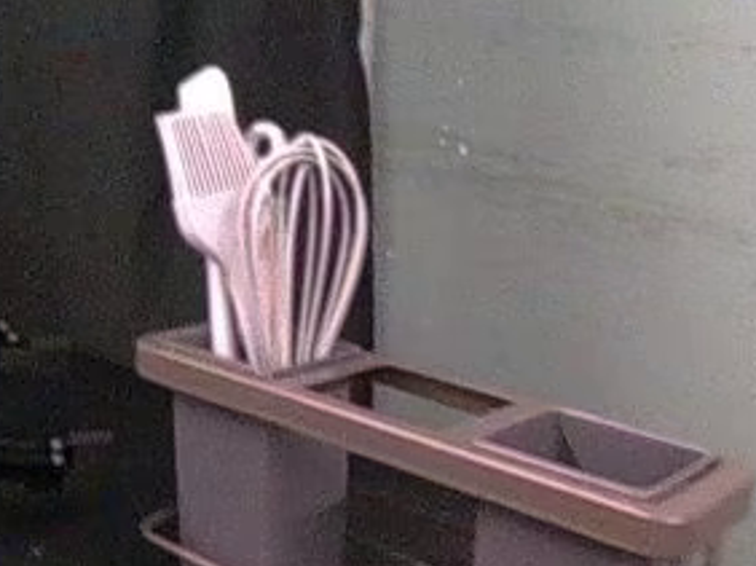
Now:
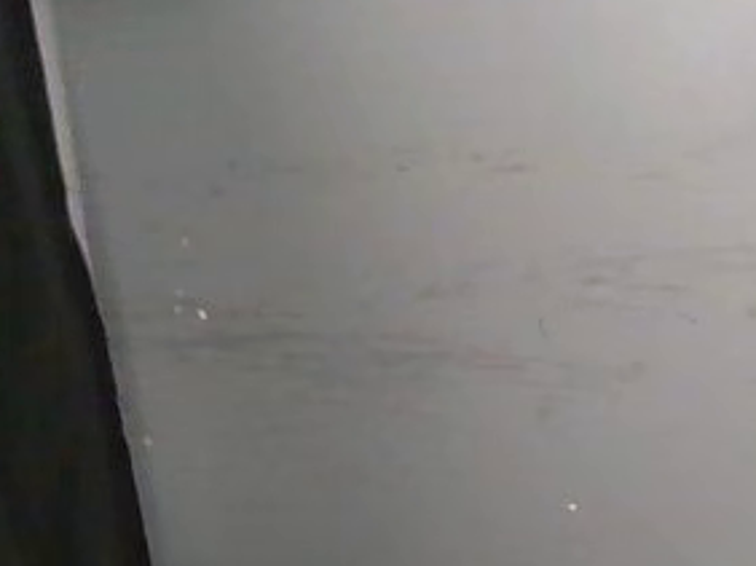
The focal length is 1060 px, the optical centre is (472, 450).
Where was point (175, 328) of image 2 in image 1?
[435, 159]
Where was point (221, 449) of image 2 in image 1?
[456, 272]
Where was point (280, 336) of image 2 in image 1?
[530, 181]
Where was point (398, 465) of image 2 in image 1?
[615, 309]
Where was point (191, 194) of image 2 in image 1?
[474, 42]
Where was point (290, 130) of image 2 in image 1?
out of view
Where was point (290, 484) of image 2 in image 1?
[514, 311]
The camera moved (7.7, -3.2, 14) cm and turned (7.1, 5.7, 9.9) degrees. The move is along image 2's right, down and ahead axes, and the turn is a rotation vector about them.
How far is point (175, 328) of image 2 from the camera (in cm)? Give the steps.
Same point in image 1: (435, 159)
Lens distortion: small
With the camera's turn undone = (435, 159) rotated by (-7.1, -5.7, -9.9) degrees = (294, 313)
Parallax in x = 294 - 175 = 119 px
Pixels from centre = 294 - 472 = -178 px
Depth = (focal length × move right - pixels from centre × move ahead) / parallax = (1060 × 7.7 - (-178) × 14) / 119 = (8162 - (-2492)) / 119 = 10654 / 119 = 89.5 cm
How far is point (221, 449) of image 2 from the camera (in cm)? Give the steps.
Same point in image 1: (456, 272)
Lens distortion: small
With the camera's turn undone = (456, 272) rotated by (-7.1, -5.7, -9.9) degrees = (332, 418)
Parallax in x = 332 - 221 = 111 px
Pixels from centre = 332 - 472 = -140 px
Depth = (focal length × move right - pixels from centre × move ahead) / parallax = (1060 × 7.7 - (-140) × 14) / 111 = (8162 - (-1960)) / 111 = 10122 / 111 = 91.2 cm
